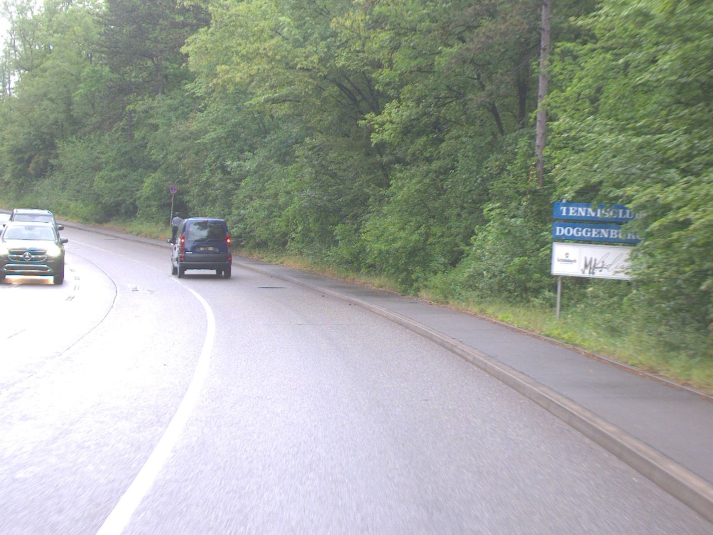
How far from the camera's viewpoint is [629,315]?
22892 millimetres

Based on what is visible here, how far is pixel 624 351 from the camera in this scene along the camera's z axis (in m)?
19.0

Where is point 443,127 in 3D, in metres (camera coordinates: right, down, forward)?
(2.30, -3.68, 42.22)

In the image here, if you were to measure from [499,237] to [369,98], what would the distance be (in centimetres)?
1342

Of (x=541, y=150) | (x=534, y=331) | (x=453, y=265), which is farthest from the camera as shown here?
(x=453, y=265)

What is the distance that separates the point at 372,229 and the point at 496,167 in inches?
495

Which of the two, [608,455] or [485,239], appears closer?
[608,455]

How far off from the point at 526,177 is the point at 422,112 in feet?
15.3

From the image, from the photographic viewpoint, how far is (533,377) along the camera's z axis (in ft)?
54.7

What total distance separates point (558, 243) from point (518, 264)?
2.94ft

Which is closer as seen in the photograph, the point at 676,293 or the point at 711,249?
the point at 711,249

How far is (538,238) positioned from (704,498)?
2059 cm

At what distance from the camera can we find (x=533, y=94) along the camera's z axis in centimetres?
3477

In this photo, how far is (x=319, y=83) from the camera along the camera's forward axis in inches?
1581

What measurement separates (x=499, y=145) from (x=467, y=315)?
21.2 ft

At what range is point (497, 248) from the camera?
31232 millimetres

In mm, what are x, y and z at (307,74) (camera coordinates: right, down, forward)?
(-1379, -5428, 45004)

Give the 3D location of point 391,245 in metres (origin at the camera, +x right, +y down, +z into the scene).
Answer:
(0.82, -0.50, 37.00)

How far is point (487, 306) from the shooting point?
95.8 feet

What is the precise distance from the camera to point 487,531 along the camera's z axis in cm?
845

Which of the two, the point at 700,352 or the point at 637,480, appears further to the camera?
the point at 700,352

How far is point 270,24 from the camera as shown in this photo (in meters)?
41.6

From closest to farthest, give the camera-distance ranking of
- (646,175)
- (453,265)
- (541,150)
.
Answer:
(646,175) → (541,150) → (453,265)
